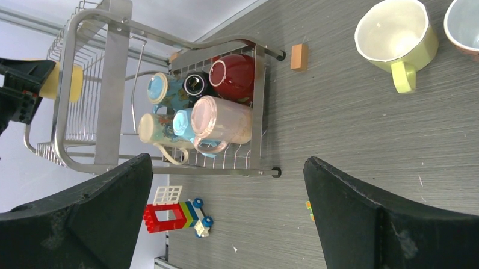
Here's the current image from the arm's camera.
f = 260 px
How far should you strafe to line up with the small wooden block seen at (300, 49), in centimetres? Right 14.2 centimetres
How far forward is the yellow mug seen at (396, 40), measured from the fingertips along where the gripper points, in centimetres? 27.9 centimetres
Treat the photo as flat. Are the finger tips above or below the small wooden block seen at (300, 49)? Below
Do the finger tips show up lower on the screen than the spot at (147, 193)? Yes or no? No
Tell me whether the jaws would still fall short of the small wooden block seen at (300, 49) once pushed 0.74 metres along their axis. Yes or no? No
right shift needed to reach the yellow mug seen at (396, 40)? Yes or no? Yes
